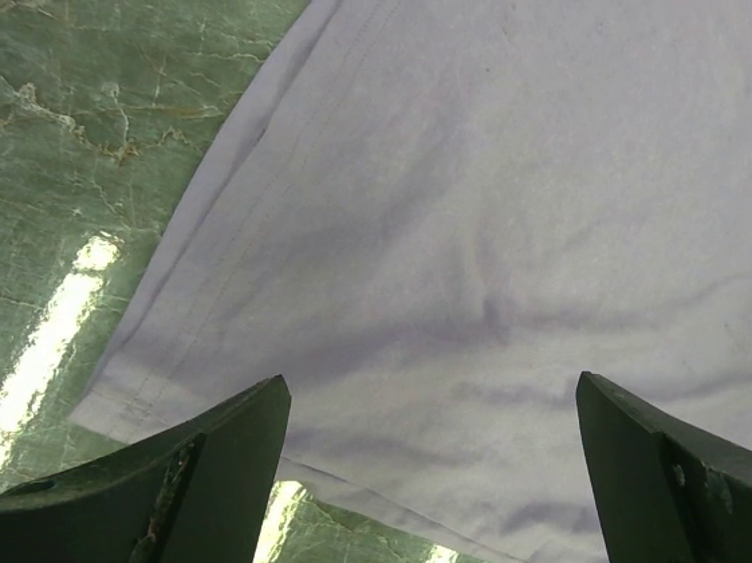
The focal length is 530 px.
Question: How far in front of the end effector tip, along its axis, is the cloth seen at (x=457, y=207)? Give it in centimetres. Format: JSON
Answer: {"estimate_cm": 12.6}

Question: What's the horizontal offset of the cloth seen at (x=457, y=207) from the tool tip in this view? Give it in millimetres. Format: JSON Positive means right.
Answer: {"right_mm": 12}

